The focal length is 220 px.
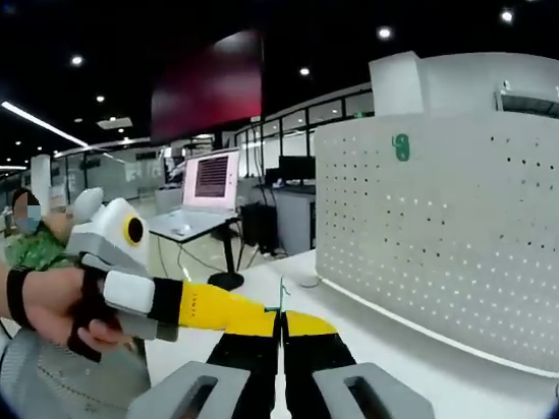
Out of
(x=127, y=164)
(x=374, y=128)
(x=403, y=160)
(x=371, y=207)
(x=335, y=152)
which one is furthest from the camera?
(x=127, y=164)

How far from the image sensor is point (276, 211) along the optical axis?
269.0 cm

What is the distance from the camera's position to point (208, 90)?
623 mm

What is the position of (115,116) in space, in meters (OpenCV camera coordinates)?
(-3.828, -2.190, 3.589)

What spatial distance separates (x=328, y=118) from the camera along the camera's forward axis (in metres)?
4.104

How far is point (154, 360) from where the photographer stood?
242 millimetres

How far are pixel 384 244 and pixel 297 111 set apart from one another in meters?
5.052

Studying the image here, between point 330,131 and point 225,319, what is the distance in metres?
0.416

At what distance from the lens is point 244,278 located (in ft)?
1.780

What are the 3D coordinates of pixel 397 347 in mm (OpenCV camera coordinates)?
(196, 229, 264)

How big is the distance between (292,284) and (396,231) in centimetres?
28.8

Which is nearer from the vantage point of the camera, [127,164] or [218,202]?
[218,202]

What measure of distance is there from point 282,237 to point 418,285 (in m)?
2.374

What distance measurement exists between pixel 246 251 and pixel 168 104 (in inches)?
86.88

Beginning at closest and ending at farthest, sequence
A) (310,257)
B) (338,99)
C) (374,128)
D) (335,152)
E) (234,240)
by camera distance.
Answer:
(374,128) < (335,152) < (310,257) < (234,240) < (338,99)

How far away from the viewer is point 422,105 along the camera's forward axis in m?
1.851

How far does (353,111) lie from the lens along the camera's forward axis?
3.563m

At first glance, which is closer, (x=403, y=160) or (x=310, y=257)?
(x=403, y=160)

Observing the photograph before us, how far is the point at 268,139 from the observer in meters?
5.637

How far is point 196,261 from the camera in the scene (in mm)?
2443

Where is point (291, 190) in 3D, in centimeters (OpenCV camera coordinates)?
(14.5, -22.4, 255.5)

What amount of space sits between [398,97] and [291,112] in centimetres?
322.3
